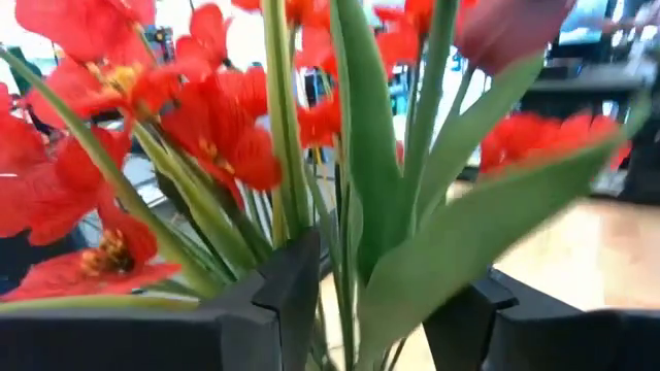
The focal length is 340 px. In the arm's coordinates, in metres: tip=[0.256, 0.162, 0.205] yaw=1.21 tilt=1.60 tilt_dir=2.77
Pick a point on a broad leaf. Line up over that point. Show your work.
Broad leaf: at (454, 248)
Going straight down, the gripper lands: below the picture
Error right in the picture ≈ 0.018 m
Error up in the picture ≈ -0.032 m, ignoring height (the point only appears above the landing spot because of the viewpoint)
Picture right, in the arm's axes = (cos(yaw), sin(yaw)) = (cos(1.21), sin(1.21)) = (0.353, 0.936)
Picture up, in the arm's axes = (-sin(yaw), cos(yaw)) = (-0.936, 0.353)
Move = error right × picture right + error up × picture up = 0.018 × (0.353, 0.936) + (-0.032) × (-0.936, 0.353) = (0.036, 0.006) m
Target = tip + move = (0.256, 0.162) + (0.036, 0.006) = (0.292, 0.168) m
Distance to move = √(0.036² + 0.006²) = 0.036 m
Lined up to begin with (within 0.02 m)? 0.036 ≥ 0.02, so no
